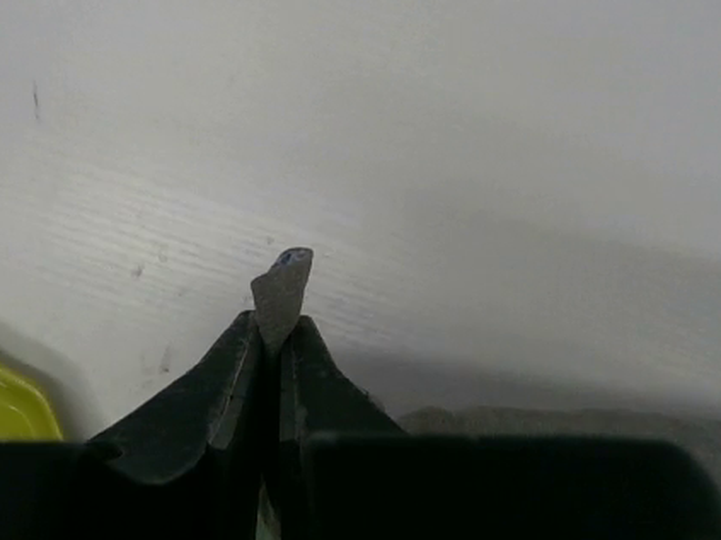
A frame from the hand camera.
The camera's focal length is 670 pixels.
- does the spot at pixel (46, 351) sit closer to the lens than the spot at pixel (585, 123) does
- Yes
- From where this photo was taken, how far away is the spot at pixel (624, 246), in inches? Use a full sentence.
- Looking through the camera, the spot at pixel (624, 246) is about 12.9 inches away.
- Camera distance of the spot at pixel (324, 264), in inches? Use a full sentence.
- The spot at pixel (324, 264) appears at a camera distance of 12.0 inches.
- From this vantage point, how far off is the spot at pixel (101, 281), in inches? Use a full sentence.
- The spot at pixel (101, 281) sits 11.4 inches from the camera.
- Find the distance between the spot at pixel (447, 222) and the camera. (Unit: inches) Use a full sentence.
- The distance from the camera to the spot at pixel (447, 222) is 12.4 inches.
